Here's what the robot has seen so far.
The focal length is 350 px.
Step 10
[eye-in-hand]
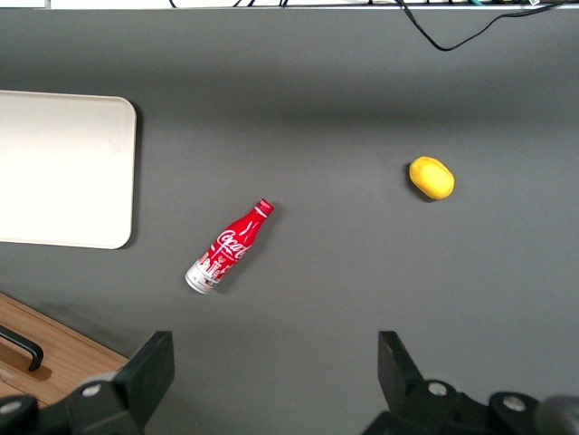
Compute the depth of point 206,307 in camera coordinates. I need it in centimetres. Looks like 63.2 centimetres.
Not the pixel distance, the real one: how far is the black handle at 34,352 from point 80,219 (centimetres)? Best guess: 22.9 centimetres.
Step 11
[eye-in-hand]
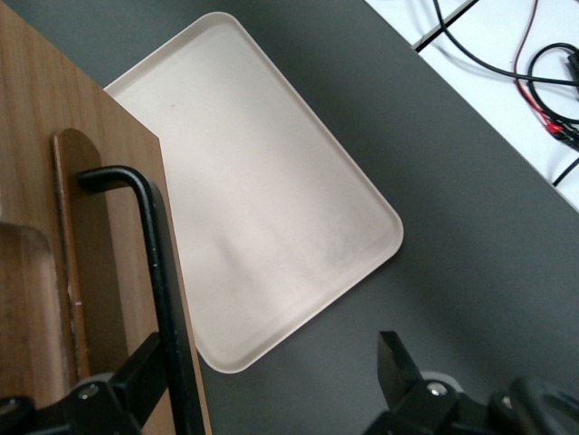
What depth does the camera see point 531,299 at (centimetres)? I'd estimate 38.3 centimetres.
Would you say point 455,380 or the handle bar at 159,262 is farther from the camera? My answer is point 455,380.
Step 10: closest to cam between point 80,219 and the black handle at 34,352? The black handle at 34,352, by the look of it.
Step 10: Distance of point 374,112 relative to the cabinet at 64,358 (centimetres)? That's roughly 66.6 centimetres.
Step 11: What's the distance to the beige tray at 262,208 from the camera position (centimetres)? 41.7 centimetres.
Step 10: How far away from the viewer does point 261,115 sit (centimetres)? Around 61.6 centimetres.
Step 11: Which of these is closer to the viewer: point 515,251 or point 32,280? Point 32,280 is in front.
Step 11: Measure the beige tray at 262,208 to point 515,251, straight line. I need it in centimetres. About 29.5 centimetres, straight-line.
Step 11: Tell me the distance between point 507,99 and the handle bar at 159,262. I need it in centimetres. Somewhere around 45.3 centimetres.
